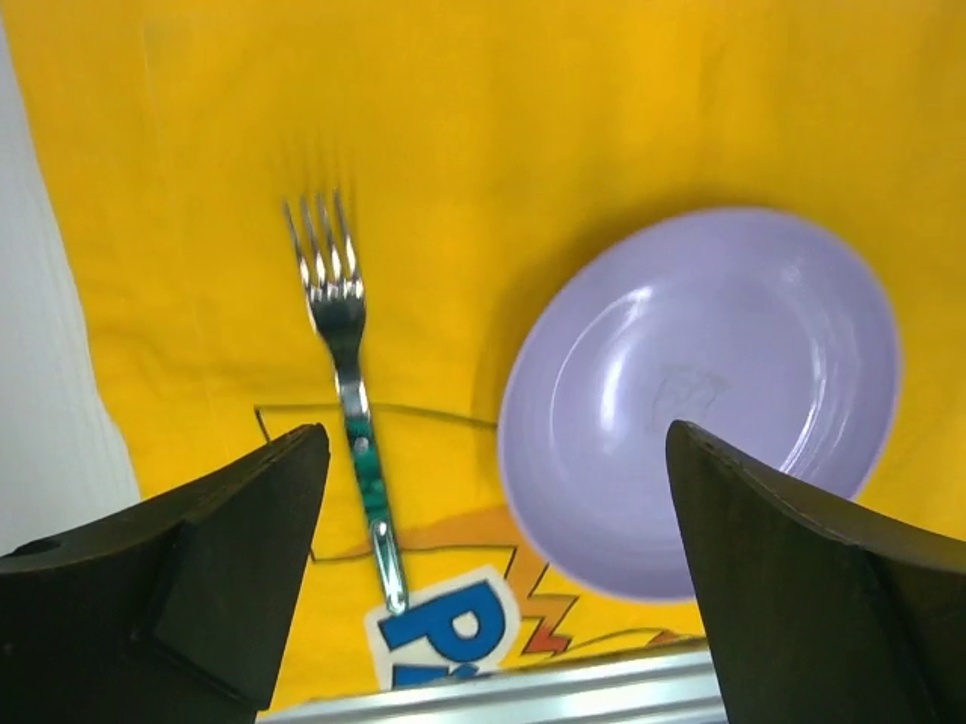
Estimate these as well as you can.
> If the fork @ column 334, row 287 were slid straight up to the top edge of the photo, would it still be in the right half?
no
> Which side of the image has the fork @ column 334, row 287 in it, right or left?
left
